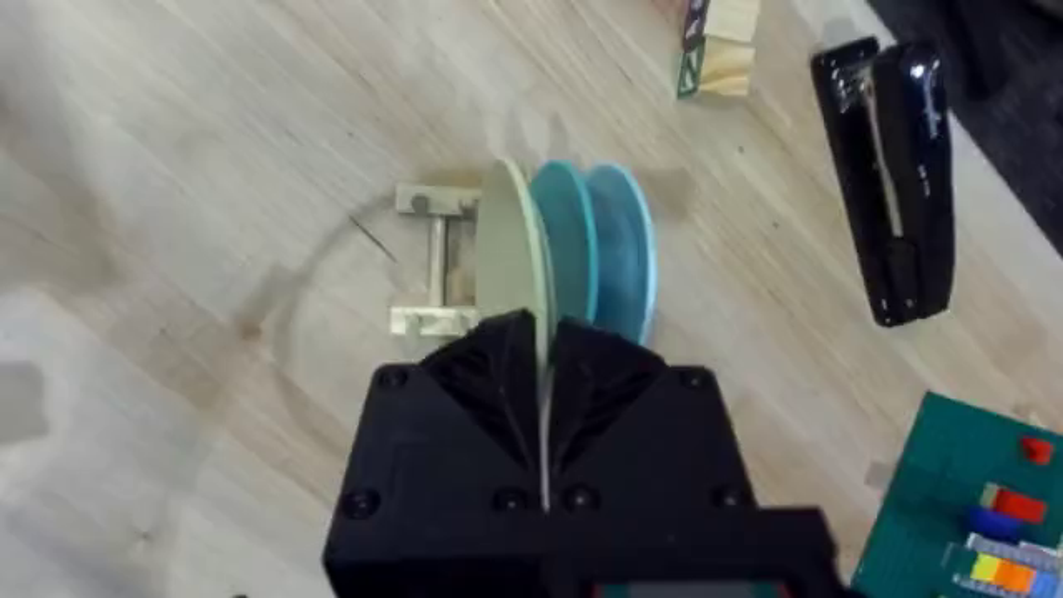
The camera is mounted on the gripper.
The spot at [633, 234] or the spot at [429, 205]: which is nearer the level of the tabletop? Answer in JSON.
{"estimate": "spot at [429, 205]"}
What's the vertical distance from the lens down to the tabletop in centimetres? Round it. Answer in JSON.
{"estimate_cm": 35}
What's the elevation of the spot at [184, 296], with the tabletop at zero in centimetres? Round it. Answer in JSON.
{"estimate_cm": 0}
